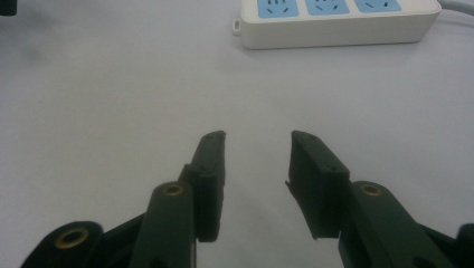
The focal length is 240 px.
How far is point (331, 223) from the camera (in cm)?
7.4
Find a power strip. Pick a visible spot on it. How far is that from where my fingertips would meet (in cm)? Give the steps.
Where the fingertips would meet: pixel (255, 148), depth ≈ 11.2 cm
Power strip: pixel (341, 21), depth ≈ 20.3 cm
Ahead = object depth - fingertip depth = 20.3 - 11.2 = 9.1 cm
Right of the fingertips ≈ 7.9 cm
Down from the fingertips ≈ -10.1 cm
Total distance = sqrt(ahead^2 + right^2 + down^2) = sqrt(9.1^2 + 7.9^2 + (-10.1)^2) = 15.7 cm
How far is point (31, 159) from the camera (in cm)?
17.7
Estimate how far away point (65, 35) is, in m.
0.262
